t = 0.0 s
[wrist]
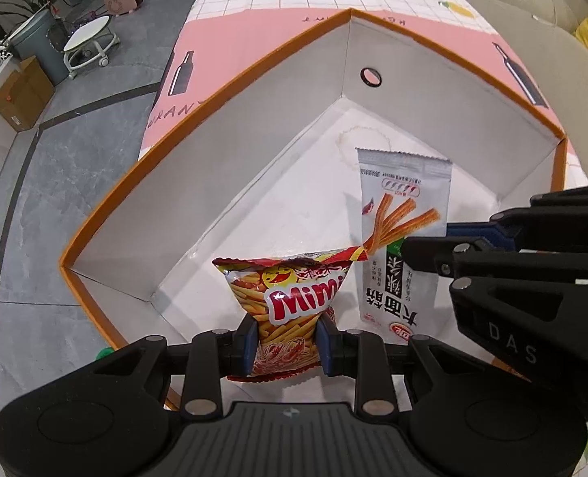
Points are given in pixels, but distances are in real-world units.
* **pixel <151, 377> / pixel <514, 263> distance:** 11.5 cm
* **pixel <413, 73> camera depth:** 22.5 cm
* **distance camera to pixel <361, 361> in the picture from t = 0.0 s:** 8.1 cm
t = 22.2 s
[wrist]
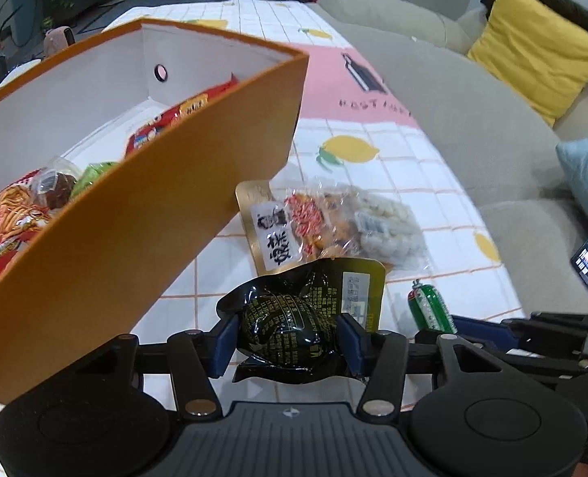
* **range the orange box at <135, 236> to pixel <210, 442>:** 11.9 cm
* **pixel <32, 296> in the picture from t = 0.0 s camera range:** 64.4 cm
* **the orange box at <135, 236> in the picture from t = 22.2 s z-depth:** 13.9 cm
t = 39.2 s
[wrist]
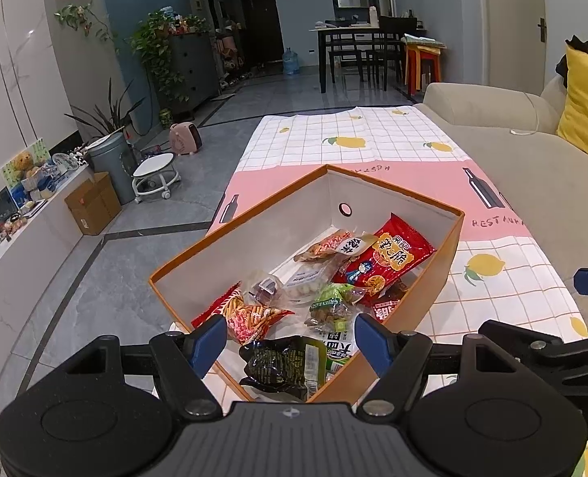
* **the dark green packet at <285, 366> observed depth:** 27.6 cm
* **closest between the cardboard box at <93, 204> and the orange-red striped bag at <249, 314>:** The orange-red striped bag
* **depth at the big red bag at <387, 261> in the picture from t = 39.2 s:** 34.9 cm
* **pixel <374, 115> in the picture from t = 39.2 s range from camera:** 94.5 cm
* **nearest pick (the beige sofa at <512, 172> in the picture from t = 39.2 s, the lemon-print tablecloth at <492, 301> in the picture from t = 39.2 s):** The lemon-print tablecloth
